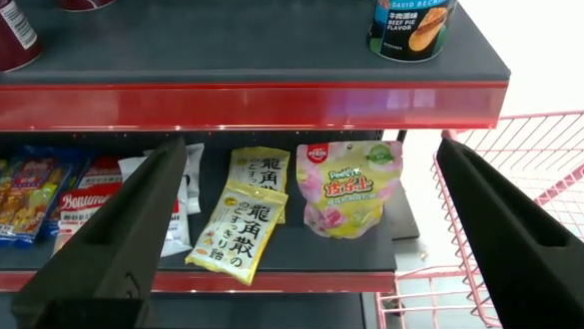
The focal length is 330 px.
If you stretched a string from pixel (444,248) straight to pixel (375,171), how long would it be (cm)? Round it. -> 88 cm.
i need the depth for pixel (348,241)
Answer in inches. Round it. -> 27 in.
